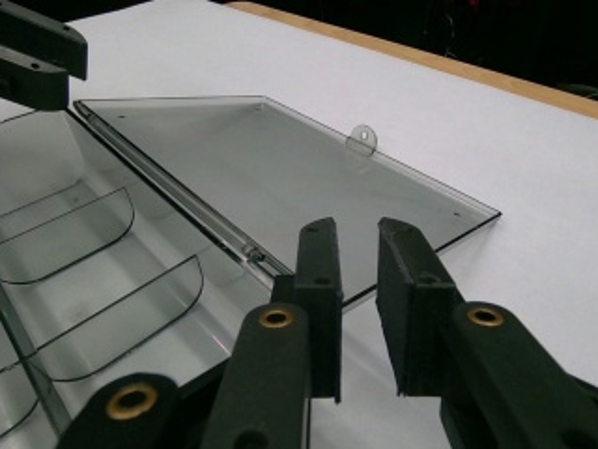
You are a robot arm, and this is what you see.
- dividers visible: True.
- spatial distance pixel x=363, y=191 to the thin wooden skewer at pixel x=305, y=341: Not in view.
